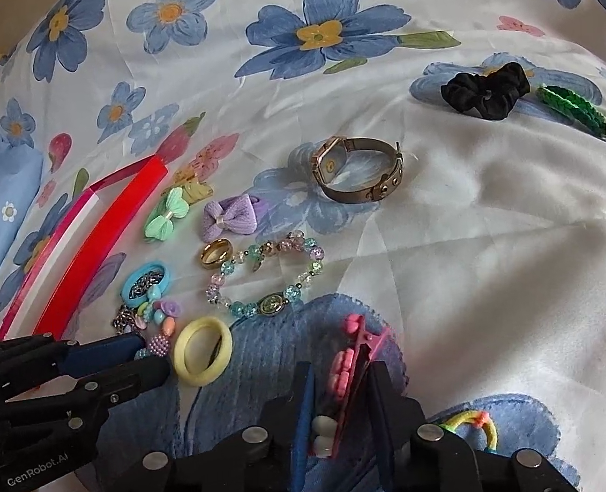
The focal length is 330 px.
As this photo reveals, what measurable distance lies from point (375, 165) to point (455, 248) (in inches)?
3.64

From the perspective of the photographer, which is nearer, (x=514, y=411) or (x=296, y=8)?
(x=514, y=411)

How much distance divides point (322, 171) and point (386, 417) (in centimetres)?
16.9

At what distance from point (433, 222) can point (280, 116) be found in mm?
218

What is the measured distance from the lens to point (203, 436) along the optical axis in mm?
120

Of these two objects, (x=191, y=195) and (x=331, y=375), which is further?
(x=191, y=195)

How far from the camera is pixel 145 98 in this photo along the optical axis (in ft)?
1.818

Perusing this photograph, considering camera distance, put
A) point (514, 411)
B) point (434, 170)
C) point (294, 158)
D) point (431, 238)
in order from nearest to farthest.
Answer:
point (514, 411) < point (431, 238) < point (434, 170) < point (294, 158)

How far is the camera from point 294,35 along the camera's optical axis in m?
0.480

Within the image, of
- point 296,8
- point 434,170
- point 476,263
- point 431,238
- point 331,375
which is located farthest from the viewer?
point 296,8

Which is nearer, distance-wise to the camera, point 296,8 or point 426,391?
point 426,391

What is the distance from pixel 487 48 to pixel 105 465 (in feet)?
1.698

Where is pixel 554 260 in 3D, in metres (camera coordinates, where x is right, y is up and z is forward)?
(0.106, -0.003, 0.110)

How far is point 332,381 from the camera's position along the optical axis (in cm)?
11.0

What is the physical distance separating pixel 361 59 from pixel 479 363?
390 mm

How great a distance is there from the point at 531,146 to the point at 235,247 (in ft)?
0.672

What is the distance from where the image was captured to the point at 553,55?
26.7 centimetres

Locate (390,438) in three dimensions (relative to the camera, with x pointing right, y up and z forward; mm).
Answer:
(21, -48, 71)

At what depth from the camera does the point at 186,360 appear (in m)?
0.150

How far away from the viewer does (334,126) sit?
10.47 inches

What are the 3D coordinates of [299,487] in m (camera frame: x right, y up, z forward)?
(-0.002, -0.060, 0.066)

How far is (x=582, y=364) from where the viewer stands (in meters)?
0.080

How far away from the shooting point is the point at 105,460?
0.126 meters
